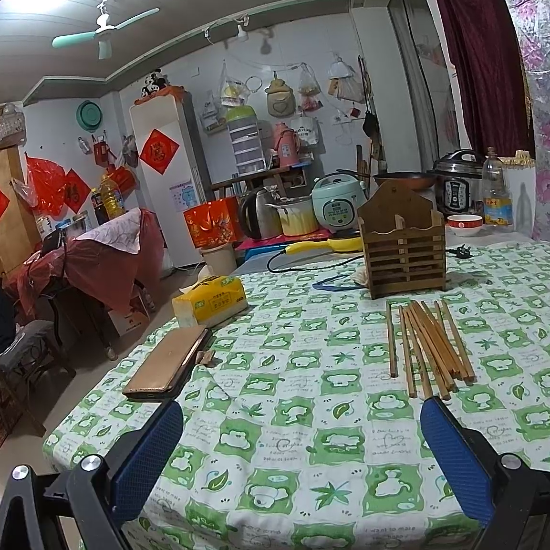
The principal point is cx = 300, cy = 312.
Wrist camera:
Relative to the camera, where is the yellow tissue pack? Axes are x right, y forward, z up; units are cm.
(-15.9, 50.0, 3.2)
